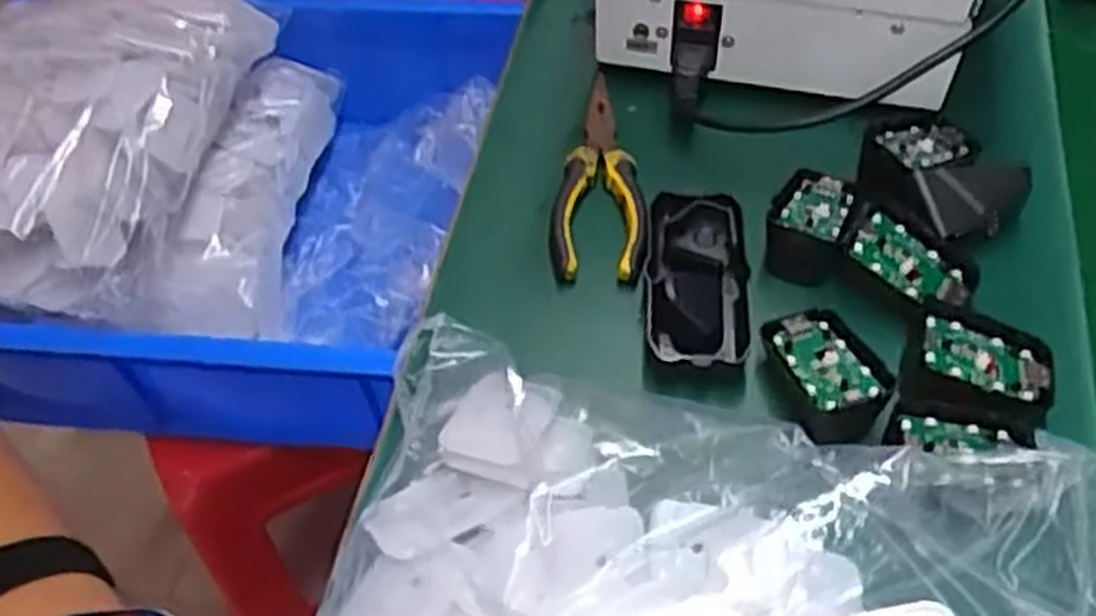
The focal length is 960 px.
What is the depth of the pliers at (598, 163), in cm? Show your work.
Edges: (596, 72), (629, 285)
Physical size parallel to the image plane: about 12.5 cm
Size in pixels = sqrt((629 - 596)^2 + (285 - 72)^2) = 216 px
Depth = focal length * physical size / size in pixels = 960 * 12.5 / 216 = 55.6 cm
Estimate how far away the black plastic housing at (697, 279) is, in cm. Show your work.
Edges: (697, 195), (697, 368)
Physical size parallel to the image plane: about 9.1 cm
Size in pixels = 368 - 195 = 173 px
Depth = focal length * physical size / size in pixels = 960 * 9.1 / 173 = 50.5 cm
